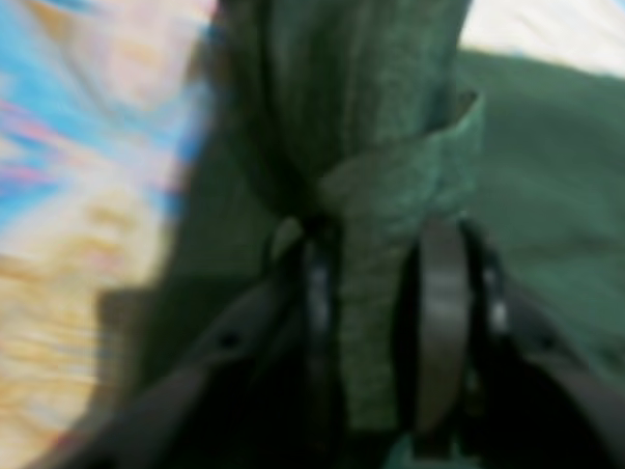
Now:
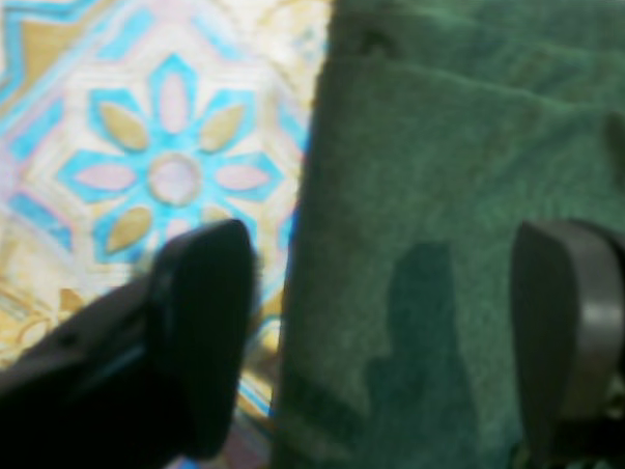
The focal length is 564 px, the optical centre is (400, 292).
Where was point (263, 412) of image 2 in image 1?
hidden
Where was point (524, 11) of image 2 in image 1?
out of view
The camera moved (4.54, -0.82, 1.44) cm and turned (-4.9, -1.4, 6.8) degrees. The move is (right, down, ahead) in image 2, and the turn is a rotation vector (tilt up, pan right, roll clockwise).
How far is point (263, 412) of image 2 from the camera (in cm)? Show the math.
In image 1: hidden, so can't triangulate
Depth by eye ≈ 20.3 cm
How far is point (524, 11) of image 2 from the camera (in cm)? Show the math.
In image 1: out of view, so can't triangulate
Depth by eye ≈ 18.5 cm
